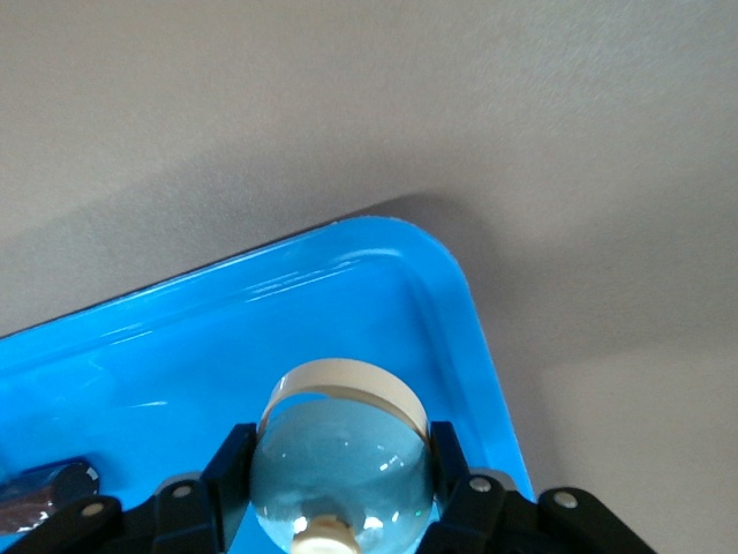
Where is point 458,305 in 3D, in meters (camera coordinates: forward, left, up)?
(0.167, -0.032, -0.010)

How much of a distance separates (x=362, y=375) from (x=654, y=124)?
14.1 cm

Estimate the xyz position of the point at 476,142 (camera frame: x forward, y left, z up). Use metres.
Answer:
(0.176, -0.041, 0.054)

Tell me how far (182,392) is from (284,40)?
0.175m

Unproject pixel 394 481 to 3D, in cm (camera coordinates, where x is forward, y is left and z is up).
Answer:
(11.9, -0.6, -5.4)

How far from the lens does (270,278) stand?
0.177 m

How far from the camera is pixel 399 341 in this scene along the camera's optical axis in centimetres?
20.3

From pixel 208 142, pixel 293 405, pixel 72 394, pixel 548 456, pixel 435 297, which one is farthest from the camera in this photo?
pixel 72 394

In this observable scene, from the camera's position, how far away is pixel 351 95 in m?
0.177

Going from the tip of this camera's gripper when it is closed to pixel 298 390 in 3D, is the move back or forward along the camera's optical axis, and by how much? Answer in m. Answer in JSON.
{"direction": "back", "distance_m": 0.030}

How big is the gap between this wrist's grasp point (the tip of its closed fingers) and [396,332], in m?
0.056

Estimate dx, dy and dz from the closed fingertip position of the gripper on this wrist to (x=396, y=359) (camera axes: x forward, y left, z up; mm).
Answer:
(43, -22, 23)

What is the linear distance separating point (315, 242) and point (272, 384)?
0.090 meters

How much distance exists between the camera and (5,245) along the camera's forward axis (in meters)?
0.228

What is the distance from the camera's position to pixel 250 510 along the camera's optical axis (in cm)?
25.0

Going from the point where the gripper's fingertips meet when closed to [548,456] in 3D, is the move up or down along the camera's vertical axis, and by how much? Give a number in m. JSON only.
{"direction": "down", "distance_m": 0.027}

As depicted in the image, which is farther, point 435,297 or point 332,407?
point 435,297

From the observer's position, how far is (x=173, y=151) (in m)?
0.197

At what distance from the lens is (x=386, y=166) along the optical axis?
0.184 metres

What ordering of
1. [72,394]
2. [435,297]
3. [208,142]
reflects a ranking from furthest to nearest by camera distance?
[72,394]
[208,142]
[435,297]

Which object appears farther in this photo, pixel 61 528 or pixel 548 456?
pixel 548 456

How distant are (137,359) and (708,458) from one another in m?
0.280

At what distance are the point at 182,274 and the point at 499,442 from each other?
16.3 cm

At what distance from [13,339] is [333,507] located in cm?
18.6

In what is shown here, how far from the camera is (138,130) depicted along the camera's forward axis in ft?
0.644

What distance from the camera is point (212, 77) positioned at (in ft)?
0.602
